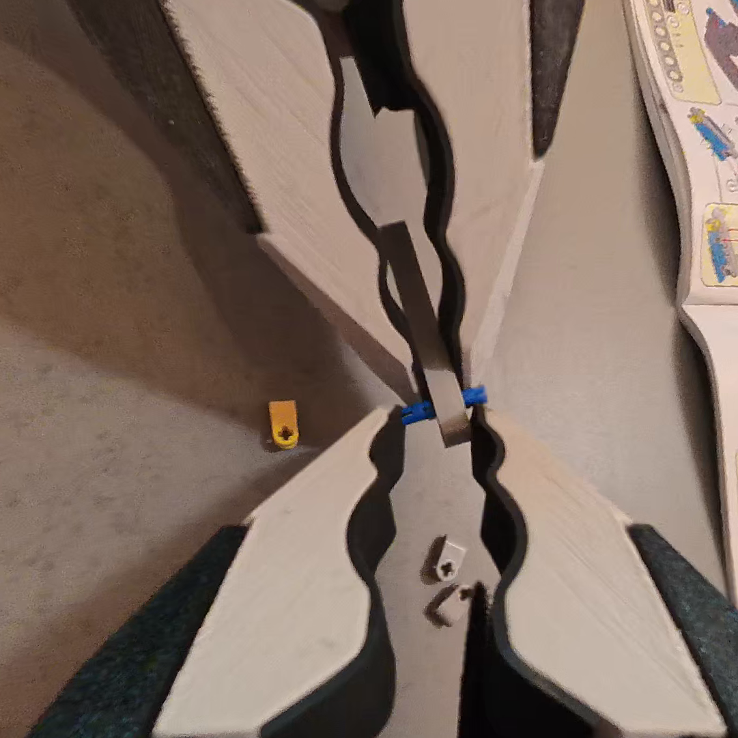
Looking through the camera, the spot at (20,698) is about 0.154 m away.
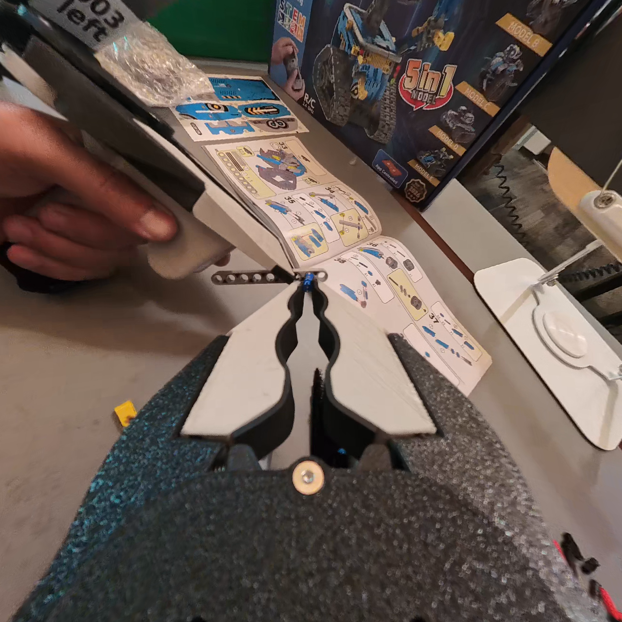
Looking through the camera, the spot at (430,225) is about 0.363 m away.
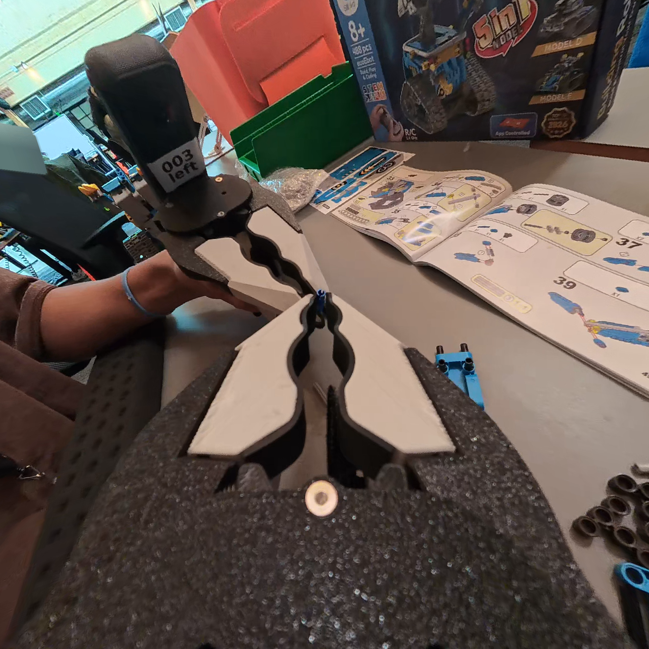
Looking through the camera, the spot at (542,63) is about 0.266 m away.
